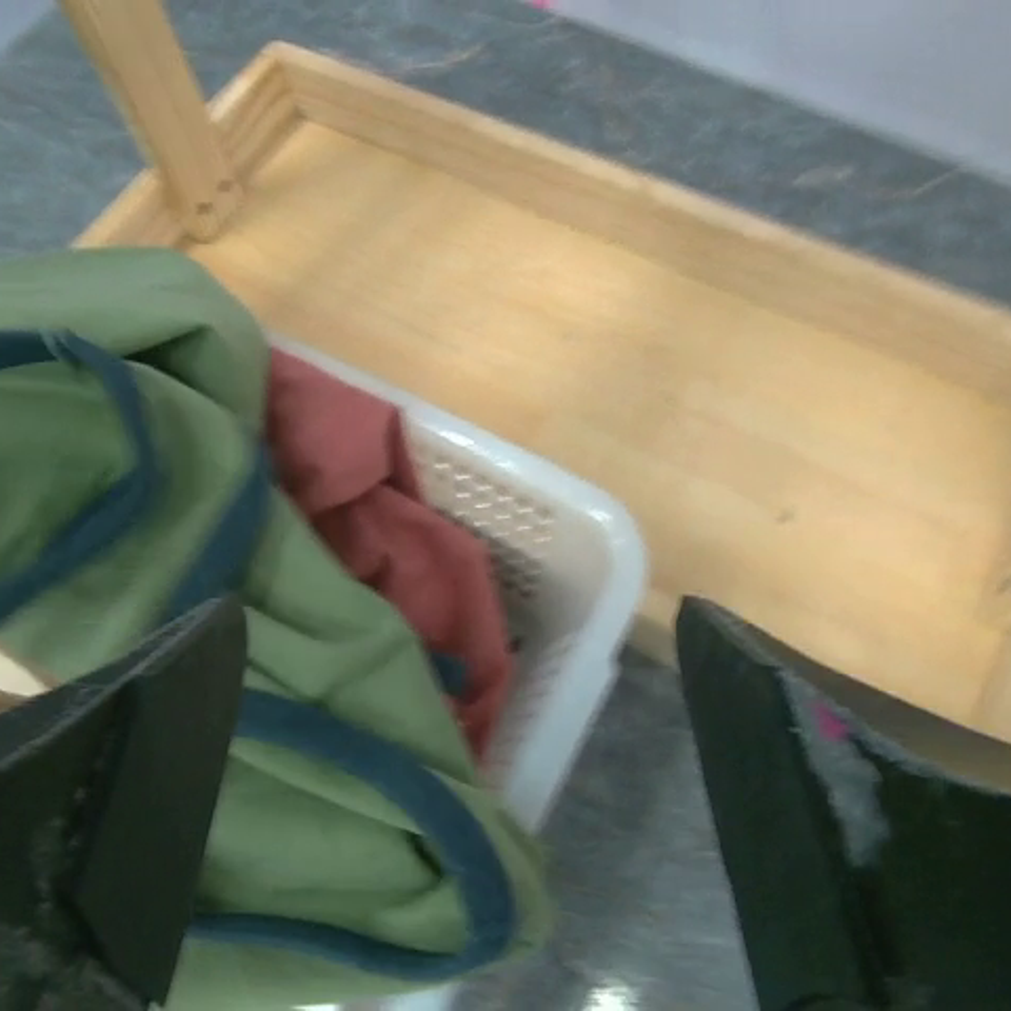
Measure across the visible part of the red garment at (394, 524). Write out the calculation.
Physical size ≈ 16.5 cm
Edges: (271, 355), (506, 677)
Size in pixels = sqrt((506 - 271)^2 + (677 - 355)^2) = 399 px
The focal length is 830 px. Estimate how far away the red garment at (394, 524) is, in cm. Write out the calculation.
Distance from the camera = focal length * physical size / size in pixels = 830 * 16.5 / 399 = 34.3 cm
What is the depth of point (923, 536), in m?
0.421
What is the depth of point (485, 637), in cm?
35.3
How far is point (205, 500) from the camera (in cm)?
25.7
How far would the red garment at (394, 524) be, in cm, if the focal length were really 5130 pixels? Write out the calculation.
Distance from the camera = focal length * physical size / size in pixels = 5130 * 16.5 / 399 = 212.1 cm
